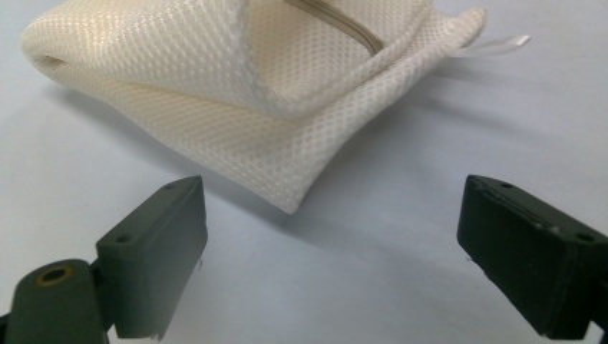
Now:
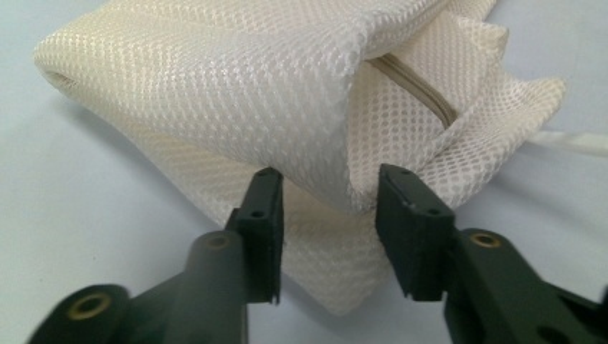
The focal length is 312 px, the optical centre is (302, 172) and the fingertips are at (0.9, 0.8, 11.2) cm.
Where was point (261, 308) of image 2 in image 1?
[231, 226]
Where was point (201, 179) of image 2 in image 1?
[168, 121]
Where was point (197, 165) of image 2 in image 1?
[165, 111]
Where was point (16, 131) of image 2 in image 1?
[13, 116]
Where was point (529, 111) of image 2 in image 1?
[453, 35]
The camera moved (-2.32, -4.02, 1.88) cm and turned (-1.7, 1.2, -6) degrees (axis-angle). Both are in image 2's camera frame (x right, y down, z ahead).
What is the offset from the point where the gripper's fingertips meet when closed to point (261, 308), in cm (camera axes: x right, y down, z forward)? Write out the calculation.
In image 1: (231, 226)
Lens distortion: small
With the camera's turn undone = (231, 226) rotated by (1.7, -1.2, 6) degrees = (220, 209)
Disparity in y = 209 - 308 = -99 px
Pixels from centre = 209 - 172 = 37 px
Depth = (focal length * move down - pixels from centre * move ahead) / disparity = (312 * (-4.02) - 37 * 1.88) / (-99) = (-1254.24 - 69.56) / (-99) = -1323.8 / (-99) = 13.4 cm
Right of the camera = (x - centre x) * depth / focal length = (261 - 302) * 13.4 / 312 = -1.8 cm
Down from the camera = (y - centre y) * depth / focal length = (308 - 172) * 13.4 / 312 = 5.8 cm
From the fingertips = (right, down, depth) - fingertips = (-1.8, 5.8, 13.4) - (0.9, 0.8, 11.2) = (-2.7, 5.0, 2.2) cm
Between the fingers? no
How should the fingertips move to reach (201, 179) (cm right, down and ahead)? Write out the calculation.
In image 1: (168, 121)
Lens distortion: small
With the camera's turn undone = (168, 121) rotated by (1.7, -1.2, 6) degrees = (166, 97)
Disparity in y = 97 - 179 = -82 px
Pixels from centre = 97 - 172 = -75 px
Depth = (focal length * move down - pixels from centre * move ahead) / disparity = (312 * (-4.02) - (-75) * 1.88) / (-82) = (-1254.24 - (-141)) / (-82) = -1113.24 / (-82) = 13.6 cm
Right of the camera = (x - centre x) * depth / focal length = (201 - 302) * 13.6 / 312 = -4.4 cm
Down from the camera = (y - centre y) * depth / focal length = (179 - 172) * 13.6 / 312 = 0.3 cm
From the fingertips = (right, down, depth) - fingertips = (-4.4, 0.3, 13.6) - (0.9, 0.8, 11.2) = (-5.3, -0.5, 2.4) cm
Between the fingers? no
